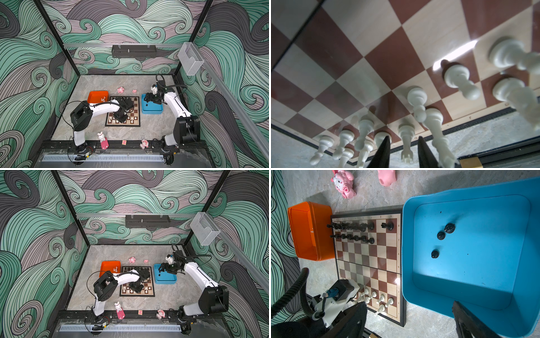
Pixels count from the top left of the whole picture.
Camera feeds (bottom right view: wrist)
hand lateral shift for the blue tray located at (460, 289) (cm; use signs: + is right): +11
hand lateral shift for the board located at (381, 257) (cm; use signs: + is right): -7
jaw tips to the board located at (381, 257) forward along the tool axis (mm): 159
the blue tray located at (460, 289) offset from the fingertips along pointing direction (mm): 79
